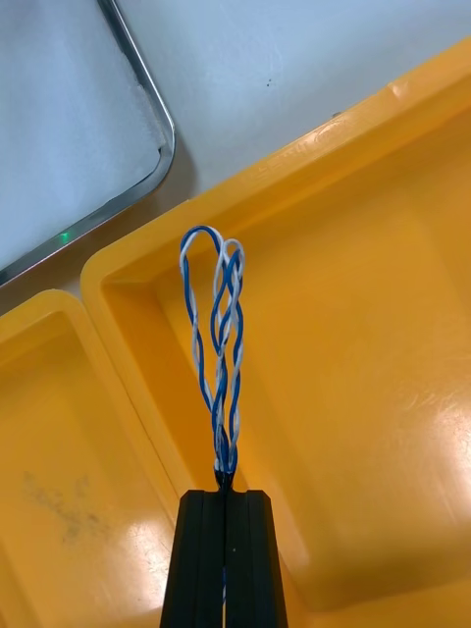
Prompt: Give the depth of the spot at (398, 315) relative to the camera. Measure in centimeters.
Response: Roughly 26.6 cm.

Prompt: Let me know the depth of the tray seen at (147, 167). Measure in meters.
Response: 0.288 m from the camera.

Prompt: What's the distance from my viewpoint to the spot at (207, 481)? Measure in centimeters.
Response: That's 26.3 cm.

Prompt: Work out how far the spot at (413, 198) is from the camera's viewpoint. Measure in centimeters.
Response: I'd say 25.6 cm.

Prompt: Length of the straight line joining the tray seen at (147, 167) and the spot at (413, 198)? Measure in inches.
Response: Straight line: 7.4 in.

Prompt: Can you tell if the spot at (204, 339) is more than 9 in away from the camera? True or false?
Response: true

